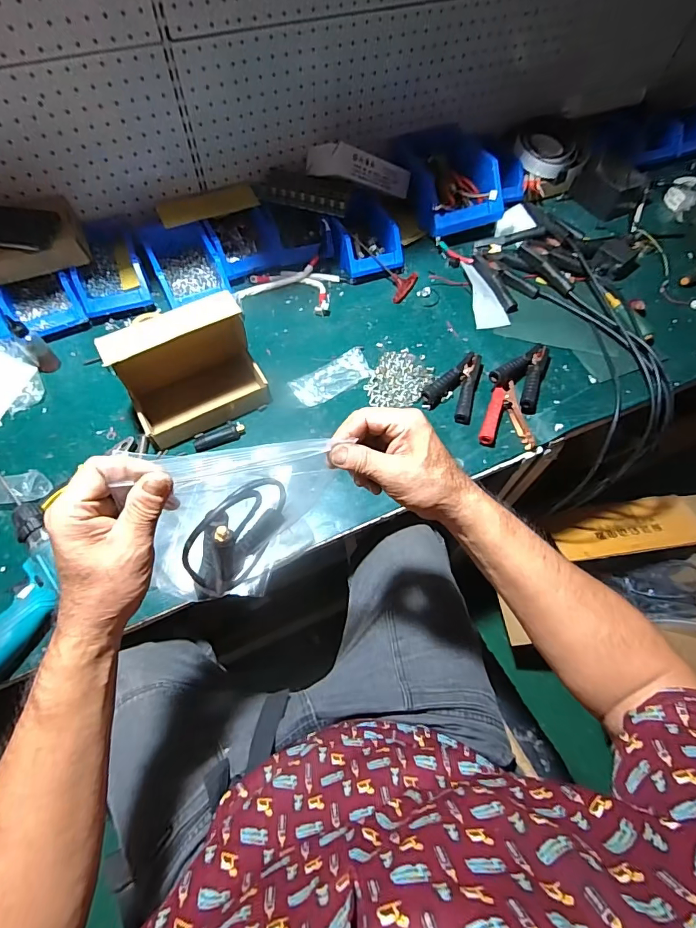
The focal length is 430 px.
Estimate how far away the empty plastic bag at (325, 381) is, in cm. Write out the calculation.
Opposite edges: (296, 399), (366, 360)
Actual span ≈ 14.0 cm
Span in pixels = sqrt((366 - 296)^2 + (399 - 360)^2) = 80 px
Distance = focal length * actual span / span in pixels = 430 * 14.0 / 80 = 75.2 cm
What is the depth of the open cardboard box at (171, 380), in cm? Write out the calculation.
Opposite edges: (103, 364), (239, 304)
Actual span ≈ 23.0 cm
Span in pixels = sqrt((239 - 103)^2 + (364 - 304)^2) = 149 px
Distance = focal length * actual span / span in pixels = 430 * 23.0 / 149 = 66.4 cm
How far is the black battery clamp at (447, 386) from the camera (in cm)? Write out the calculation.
Opposite edges: (473, 352), (456, 423)
Actual span ≈ 12.4 cm
Span in pixels = sqrt((473 - 456)^2 + (423 - 352)^2) = 73 px
Distance = focal length * actual span / span in pixels = 430 * 12.4 / 73 = 73.0 cm
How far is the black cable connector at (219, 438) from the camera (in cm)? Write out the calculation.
Opposite edges: (193, 447), (245, 426)
Actual span ≈ 8.9 cm
Span in pixels = sqrt((245 - 193)^2 + (447 - 426)^2) = 56 px
Distance = focal length * actual span / span in pixels = 430 * 8.9 / 56 = 68.3 cm
